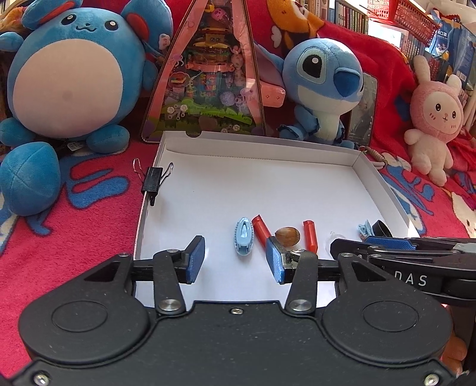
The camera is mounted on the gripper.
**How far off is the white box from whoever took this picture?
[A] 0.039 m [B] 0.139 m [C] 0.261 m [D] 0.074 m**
C

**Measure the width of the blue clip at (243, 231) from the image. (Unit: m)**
0.017 m.

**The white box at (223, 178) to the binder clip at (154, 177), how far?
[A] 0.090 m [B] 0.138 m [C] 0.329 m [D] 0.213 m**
A

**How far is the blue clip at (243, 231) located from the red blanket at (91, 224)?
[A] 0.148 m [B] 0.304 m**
A

